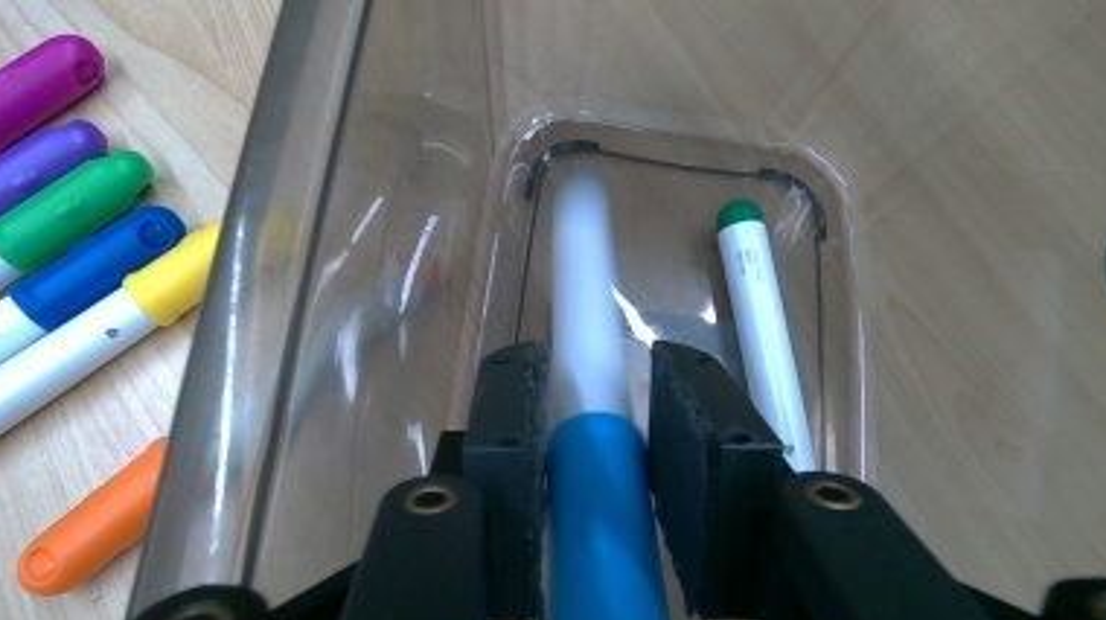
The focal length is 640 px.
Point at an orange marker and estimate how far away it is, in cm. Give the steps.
Pixel: (100, 528)
Endpoints: (85, 502), (124, 549)
Size in pixels = sqrt((124 - 85)^2 + (549 - 502)^2) = 61 px
True size ≈ 1.6 cm
Distance = focal length * true size / size in pixels = 640 * 1.6 / 61 = 16.8 cm
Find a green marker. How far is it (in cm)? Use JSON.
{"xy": [80, 205], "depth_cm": 18.4}
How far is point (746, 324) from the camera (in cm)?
19.1
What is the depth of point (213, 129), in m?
0.209
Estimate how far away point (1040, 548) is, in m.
0.198
